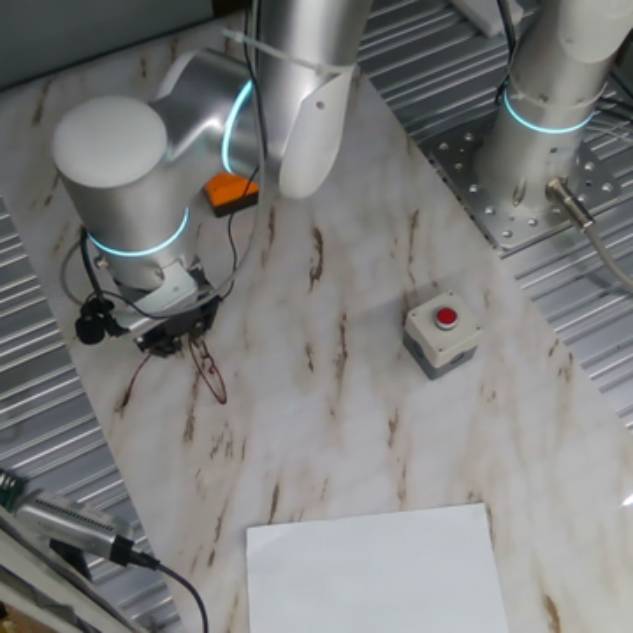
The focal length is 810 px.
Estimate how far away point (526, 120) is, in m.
1.085
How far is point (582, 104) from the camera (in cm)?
105.1
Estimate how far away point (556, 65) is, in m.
0.990
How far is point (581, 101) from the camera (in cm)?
104.3
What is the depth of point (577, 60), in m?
0.975
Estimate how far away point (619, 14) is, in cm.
91.7
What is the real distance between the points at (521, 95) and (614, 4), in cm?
18.6
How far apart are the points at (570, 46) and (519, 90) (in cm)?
11.4
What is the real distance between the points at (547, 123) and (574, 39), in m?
0.149
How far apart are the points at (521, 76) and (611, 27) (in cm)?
13.9
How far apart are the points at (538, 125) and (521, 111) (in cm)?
3.0
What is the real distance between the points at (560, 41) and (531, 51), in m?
0.054
